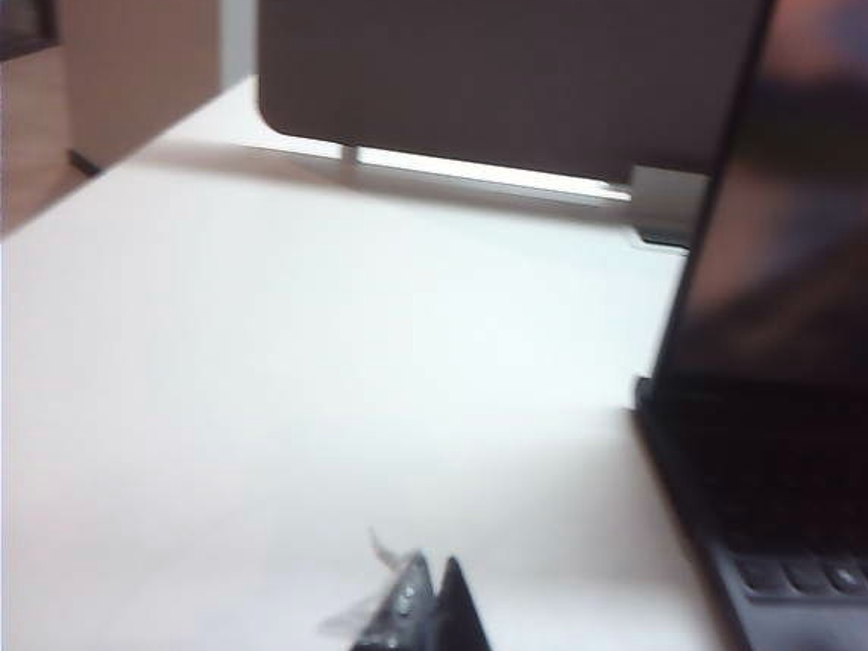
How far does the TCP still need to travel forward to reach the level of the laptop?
Roughly 0.272 meters.
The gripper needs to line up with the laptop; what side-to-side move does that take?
Looks like 0.190 meters to the right.
